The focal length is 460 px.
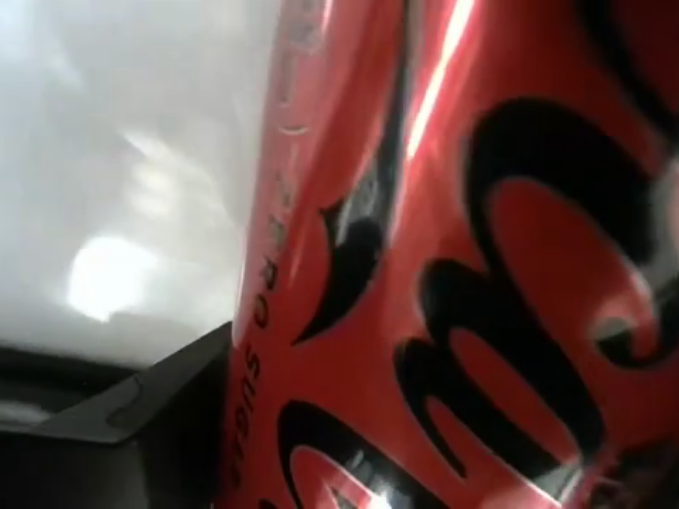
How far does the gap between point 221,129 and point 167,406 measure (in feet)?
0.20

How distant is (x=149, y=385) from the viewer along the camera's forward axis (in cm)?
7.1

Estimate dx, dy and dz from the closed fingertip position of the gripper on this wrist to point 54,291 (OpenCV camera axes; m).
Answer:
(-0.091, -0.010, 0.019)

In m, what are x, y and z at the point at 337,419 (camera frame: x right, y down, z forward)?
(0.000, 0.022, 0.060)

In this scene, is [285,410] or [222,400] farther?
[222,400]

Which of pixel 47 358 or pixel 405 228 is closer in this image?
pixel 405 228

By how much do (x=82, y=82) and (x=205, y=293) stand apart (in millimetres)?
63

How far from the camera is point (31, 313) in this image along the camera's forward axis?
13.2cm

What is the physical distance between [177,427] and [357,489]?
0.095 ft

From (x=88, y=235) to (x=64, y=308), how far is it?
0.098 feet

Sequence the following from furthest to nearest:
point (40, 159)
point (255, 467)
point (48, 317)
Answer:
point (48, 317) > point (40, 159) > point (255, 467)

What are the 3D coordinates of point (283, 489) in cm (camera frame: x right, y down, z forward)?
(-0.8, 3.4, 6.5)

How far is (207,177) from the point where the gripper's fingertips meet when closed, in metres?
0.06

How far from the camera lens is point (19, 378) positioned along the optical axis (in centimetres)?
14.7

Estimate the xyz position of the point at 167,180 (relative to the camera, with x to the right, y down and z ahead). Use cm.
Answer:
(-4.1, -1.8, 11.0)

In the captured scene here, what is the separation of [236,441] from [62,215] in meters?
0.08

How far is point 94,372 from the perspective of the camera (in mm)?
151

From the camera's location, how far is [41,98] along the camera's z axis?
94 mm

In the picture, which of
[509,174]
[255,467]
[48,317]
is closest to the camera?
[509,174]

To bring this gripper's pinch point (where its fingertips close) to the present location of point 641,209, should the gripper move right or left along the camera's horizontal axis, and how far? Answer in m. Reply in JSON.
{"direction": "right", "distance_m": 0.021}

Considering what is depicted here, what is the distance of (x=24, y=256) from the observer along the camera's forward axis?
120 mm

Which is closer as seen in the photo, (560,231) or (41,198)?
(560,231)

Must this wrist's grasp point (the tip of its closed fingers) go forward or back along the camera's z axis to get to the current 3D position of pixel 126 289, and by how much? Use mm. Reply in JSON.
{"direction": "forward", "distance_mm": 21}

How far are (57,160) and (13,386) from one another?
3.41 inches

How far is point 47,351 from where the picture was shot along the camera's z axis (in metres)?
0.14

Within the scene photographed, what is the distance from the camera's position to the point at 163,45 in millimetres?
90

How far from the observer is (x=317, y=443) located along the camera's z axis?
6.2 cm
